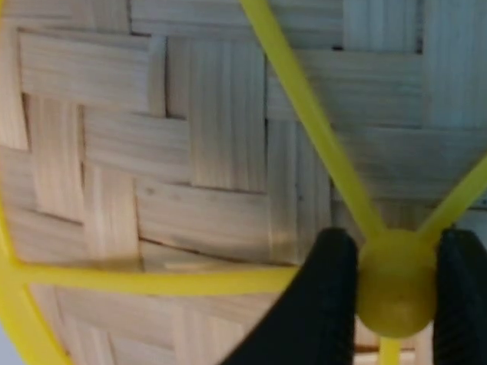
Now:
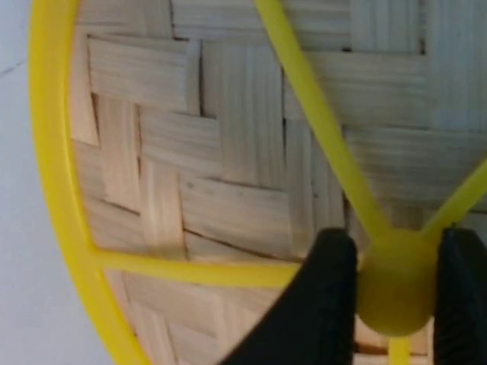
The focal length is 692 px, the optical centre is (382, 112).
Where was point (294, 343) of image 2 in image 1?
on the gripper
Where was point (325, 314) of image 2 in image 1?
on the gripper
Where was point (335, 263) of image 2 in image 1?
on the gripper
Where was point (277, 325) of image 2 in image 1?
on the gripper
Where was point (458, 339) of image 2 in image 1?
on the gripper
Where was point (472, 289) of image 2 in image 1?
on the gripper
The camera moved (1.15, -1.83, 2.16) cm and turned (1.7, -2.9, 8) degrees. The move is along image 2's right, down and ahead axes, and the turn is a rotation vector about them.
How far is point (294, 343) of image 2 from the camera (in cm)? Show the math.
Match in image 1: it moves with the camera, so can't triangulate
Depth by eye: about 8.1 cm
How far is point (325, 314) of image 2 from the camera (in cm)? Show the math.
Match in image 1: it moves with the camera, so can't triangulate
Depth by eye: about 8.8 cm
